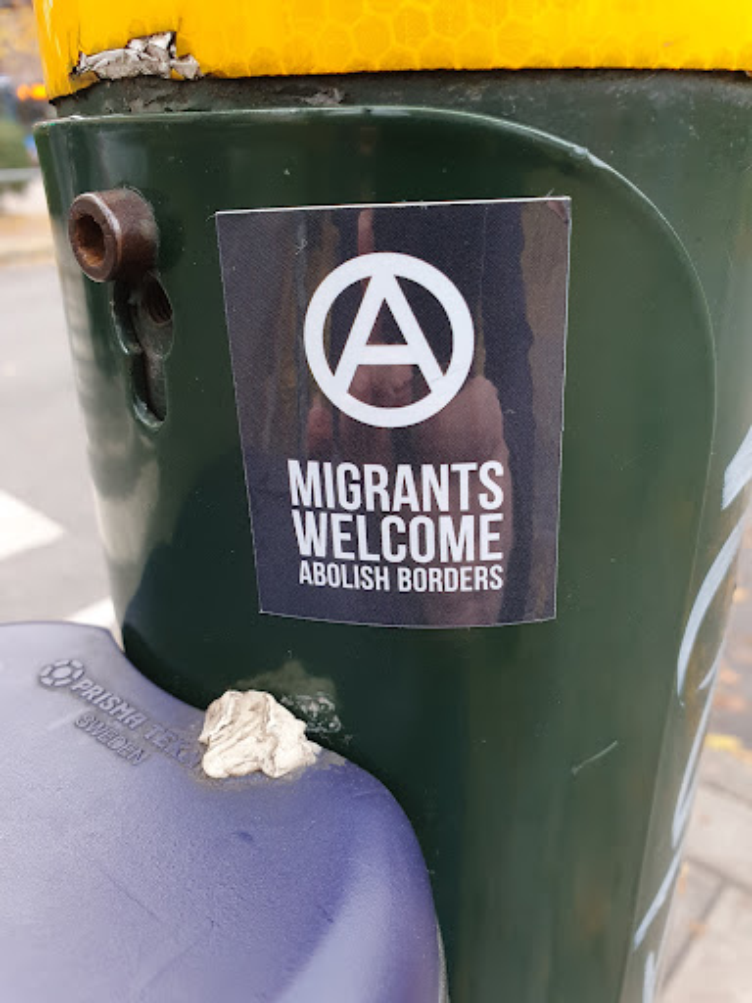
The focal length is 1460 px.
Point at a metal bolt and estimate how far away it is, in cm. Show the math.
Position in the image: (112, 234)
Edge pixels: (89, 192), (138, 275)
Size in the image = sqrt((138 - 89)^2 + (275 - 192)^2) = 96 px
Physical size: about 1.5 cm
Depth = focal length * physical size / size in the image = 1460 * 1.5 / 96 = 22.8 cm
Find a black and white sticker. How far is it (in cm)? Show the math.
Position in the image: (402, 406)
Edge pixels: (386, 206), (418, 625)
Size in the image = sqrt((418 - 386)^2 + (625 - 206)^2) = 420 px
Physical size: about 6.5 cm
Depth = focal length * physical size / size in the image = 1460 * 6.5 / 420 = 22.6 cm
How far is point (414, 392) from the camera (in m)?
0.22
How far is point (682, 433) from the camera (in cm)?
23.6
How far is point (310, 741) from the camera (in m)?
0.26
